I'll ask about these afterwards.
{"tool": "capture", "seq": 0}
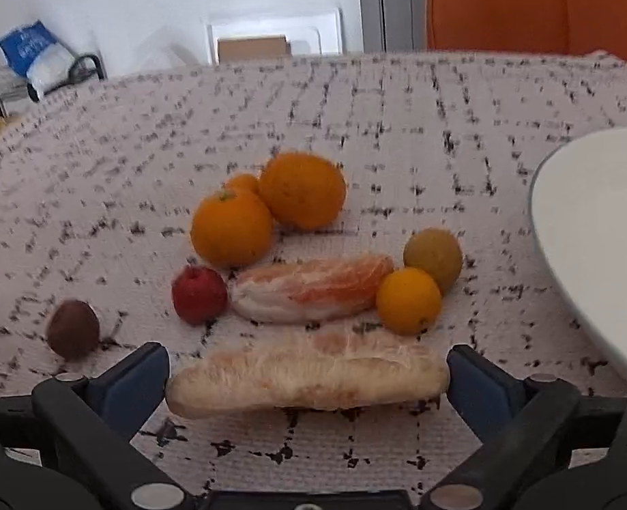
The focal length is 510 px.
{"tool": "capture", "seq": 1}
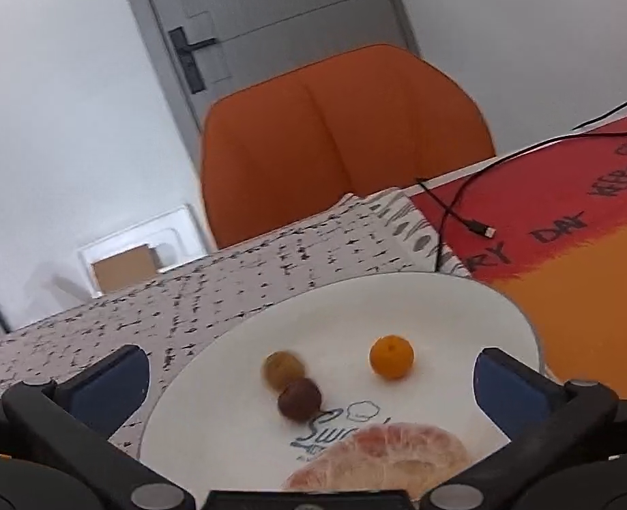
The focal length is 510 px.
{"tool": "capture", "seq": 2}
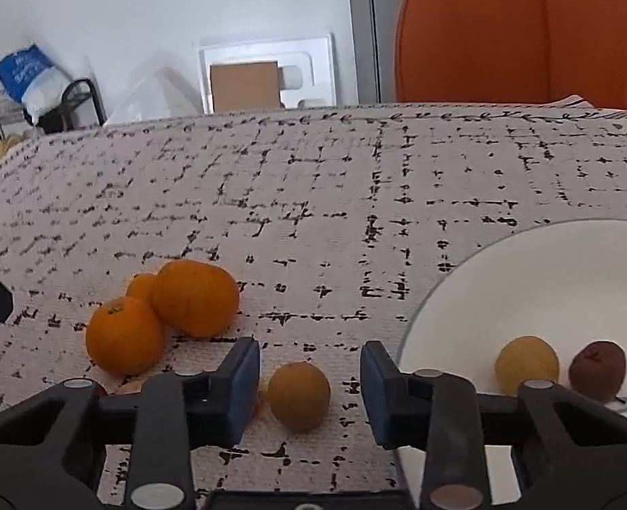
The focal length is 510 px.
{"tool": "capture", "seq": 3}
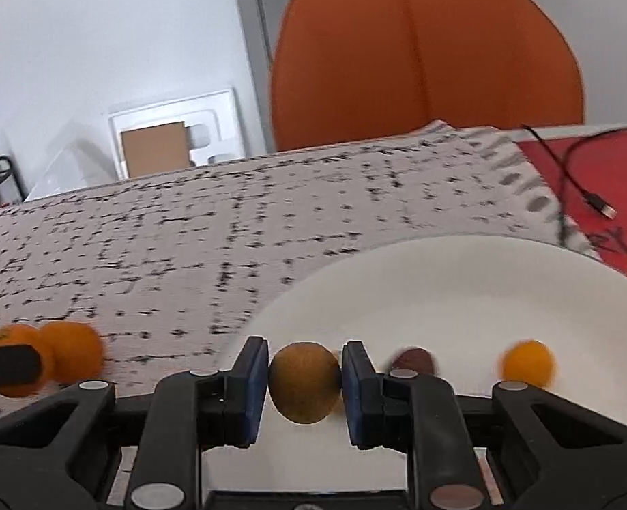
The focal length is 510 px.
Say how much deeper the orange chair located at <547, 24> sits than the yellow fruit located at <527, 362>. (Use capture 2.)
44.6 cm.
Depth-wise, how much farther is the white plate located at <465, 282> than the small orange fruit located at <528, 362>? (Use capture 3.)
5.4 cm.
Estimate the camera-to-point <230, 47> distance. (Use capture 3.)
157.3 cm.
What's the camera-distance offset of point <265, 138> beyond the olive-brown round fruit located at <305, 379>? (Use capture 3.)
161.3 cm.
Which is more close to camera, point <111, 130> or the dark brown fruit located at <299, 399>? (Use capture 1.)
The dark brown fruit located at <299, 399>.
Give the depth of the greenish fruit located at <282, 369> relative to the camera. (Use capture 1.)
29.0 cm.
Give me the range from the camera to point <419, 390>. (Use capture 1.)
26.1 cm.
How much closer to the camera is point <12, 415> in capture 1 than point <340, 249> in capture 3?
26.9 cm.
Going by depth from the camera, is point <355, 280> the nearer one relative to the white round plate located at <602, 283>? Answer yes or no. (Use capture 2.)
No.
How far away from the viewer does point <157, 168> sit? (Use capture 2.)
41.2 cm.
